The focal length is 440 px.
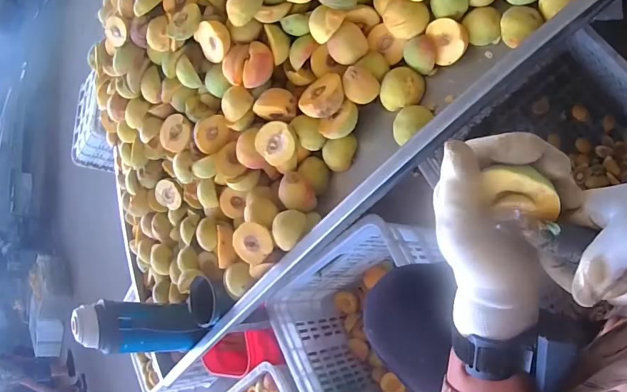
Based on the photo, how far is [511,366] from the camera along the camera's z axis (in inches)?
11.46

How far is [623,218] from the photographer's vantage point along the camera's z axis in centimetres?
22.7

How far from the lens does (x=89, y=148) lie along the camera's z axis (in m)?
1.372

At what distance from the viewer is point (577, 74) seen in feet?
2.500

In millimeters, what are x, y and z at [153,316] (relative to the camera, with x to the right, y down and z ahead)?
(-318, 220, 782)

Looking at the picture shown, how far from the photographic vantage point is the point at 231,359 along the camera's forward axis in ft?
3.803

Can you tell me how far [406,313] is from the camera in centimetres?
46.3

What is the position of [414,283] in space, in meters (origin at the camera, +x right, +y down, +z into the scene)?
(0.104, 0.093, 0.449)

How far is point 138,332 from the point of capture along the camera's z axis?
74.6 centimetres

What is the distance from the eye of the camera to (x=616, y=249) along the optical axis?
21.8 cm

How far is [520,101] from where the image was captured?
0.846 m
